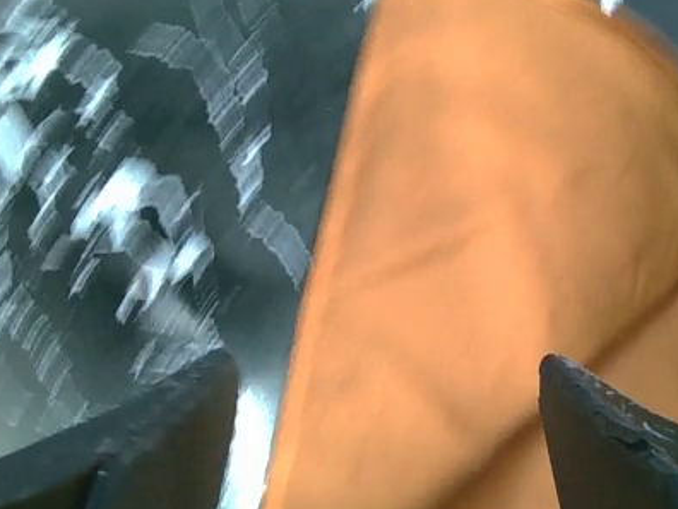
Operator: Distance from the surface at <233, 197> to the surface at <389, 71>? Tell me briefly.
Robot: Around 78 millimetres, point to point.
Operator: Which of the surface at <163, 45> and the surface at <612, 254> is at the greater distance from the camera? Tell me briefly.
Robot: The surface at <612, 254>.
Operator: How far away from the viewer does the surface at <574, 484> sit? Tell me briefly.
Robot: Around 117 millimetres.
